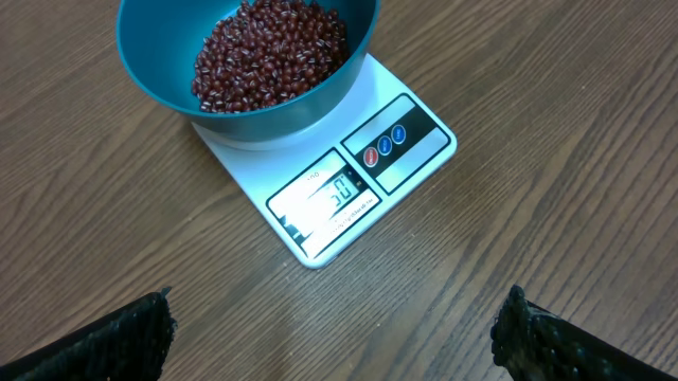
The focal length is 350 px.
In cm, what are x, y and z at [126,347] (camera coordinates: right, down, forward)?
(-4.9, 3.5, 7.7)

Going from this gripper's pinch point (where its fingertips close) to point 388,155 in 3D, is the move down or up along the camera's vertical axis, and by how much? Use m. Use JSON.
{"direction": "up", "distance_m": 0.062}

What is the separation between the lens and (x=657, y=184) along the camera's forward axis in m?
0.26

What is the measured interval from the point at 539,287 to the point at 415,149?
0.428ft

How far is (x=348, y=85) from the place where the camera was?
218mm

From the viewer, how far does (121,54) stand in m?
0.20

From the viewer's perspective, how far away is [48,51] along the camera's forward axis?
1.149 feet

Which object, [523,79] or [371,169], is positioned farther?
[523,79]

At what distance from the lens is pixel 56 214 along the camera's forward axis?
286mm

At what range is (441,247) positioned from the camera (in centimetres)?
25.2

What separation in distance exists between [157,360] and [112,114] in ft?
0.99

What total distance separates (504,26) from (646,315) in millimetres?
256

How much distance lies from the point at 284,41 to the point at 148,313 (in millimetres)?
218

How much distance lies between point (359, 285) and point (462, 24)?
0.837 feet

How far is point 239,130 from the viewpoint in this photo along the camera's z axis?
20.9cm

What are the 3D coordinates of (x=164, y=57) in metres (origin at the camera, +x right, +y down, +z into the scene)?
(-0.127, -0.097, 0.246)

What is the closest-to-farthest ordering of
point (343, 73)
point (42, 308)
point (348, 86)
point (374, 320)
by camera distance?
point (343, 73)
point (348, 86)
point (374, 320)
point (42, 308)

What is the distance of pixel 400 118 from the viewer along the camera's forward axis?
0.881ft

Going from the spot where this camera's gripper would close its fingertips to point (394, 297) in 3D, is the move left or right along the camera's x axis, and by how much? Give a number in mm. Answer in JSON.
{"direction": "right", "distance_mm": 39}

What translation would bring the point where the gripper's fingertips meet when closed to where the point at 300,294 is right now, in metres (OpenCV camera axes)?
(-0.028, 0.041, 0.153)

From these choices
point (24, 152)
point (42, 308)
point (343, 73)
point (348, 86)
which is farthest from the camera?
point (24, 152)

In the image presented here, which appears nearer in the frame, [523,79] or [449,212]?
[449,212]

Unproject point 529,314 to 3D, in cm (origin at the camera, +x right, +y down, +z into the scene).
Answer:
(4.6, 3.0, 8.4)

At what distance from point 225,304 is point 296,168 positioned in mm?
112

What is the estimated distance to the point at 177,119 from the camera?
1.012ft

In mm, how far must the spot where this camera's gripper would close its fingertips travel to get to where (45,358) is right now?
62
